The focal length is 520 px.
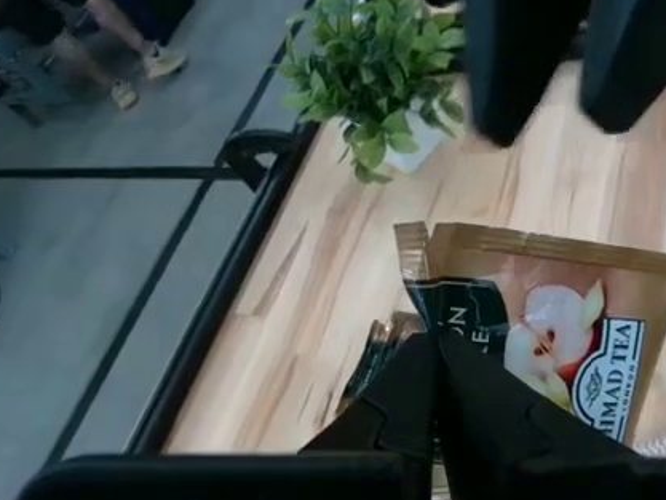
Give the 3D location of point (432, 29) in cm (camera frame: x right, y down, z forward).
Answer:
(7.5, -16.6, 38.9)

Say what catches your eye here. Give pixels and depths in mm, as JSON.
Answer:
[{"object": "pale square tea sachet", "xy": [555, 329], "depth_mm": 109}]

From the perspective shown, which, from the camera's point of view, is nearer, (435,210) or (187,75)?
(435,210)

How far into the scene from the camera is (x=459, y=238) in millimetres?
113

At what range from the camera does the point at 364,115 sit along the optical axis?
0.418 m

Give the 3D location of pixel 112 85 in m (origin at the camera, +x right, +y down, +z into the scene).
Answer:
(-1.321, -0.995, 3.318)

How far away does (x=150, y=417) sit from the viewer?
0.460 meters

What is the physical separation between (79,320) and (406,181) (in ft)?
6.654

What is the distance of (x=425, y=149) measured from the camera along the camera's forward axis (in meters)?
0.467

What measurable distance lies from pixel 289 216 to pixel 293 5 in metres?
2.586

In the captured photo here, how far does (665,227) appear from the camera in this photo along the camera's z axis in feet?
1.086

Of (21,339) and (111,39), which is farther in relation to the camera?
(111,39)

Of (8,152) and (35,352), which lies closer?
(35,352)

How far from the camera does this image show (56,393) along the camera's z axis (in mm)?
1982

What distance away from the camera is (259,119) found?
232.4cm

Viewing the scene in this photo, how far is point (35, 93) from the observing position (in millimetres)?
3411

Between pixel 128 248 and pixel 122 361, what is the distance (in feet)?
1.863
